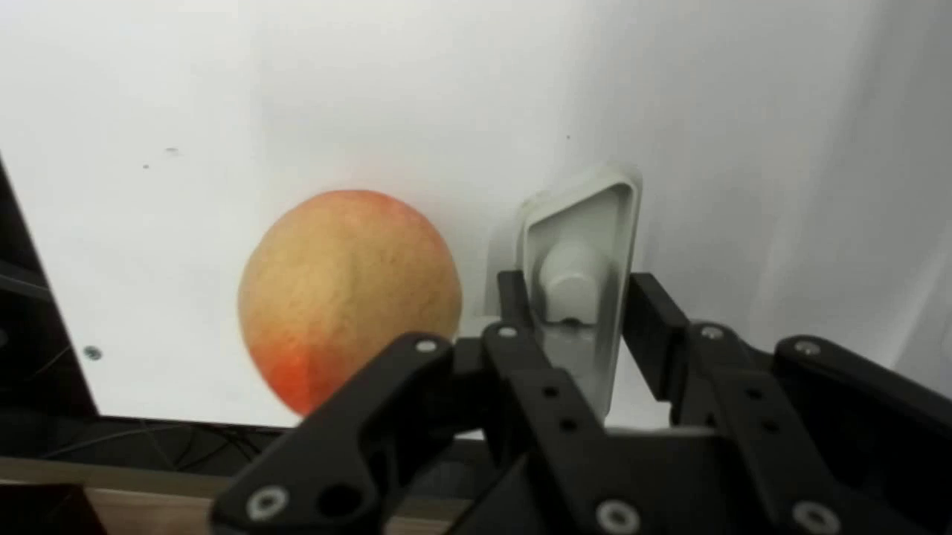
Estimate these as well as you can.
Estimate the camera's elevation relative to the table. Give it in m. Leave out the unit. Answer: 0.192
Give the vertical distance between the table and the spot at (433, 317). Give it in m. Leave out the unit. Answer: 0.051
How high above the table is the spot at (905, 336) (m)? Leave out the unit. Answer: 0.000
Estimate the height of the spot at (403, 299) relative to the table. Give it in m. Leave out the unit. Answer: 0.056
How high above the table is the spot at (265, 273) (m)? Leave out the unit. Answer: 0.055
